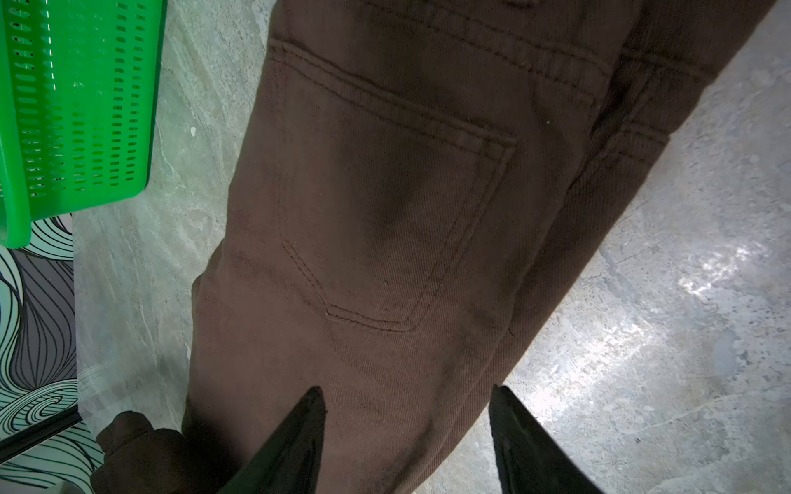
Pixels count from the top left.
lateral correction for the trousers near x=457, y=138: right
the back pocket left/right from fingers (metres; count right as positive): -0.005
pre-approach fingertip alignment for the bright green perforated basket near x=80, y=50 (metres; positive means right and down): -0.228, -0.113
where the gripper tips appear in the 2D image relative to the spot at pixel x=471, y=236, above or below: below
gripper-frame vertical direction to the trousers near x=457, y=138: up
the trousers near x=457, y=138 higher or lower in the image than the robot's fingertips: higher
